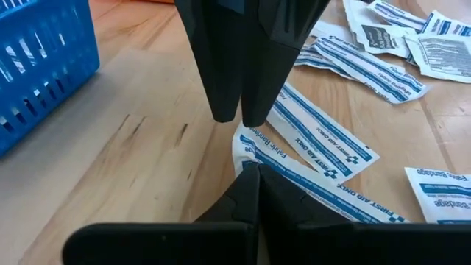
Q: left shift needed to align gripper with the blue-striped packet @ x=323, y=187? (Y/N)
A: N
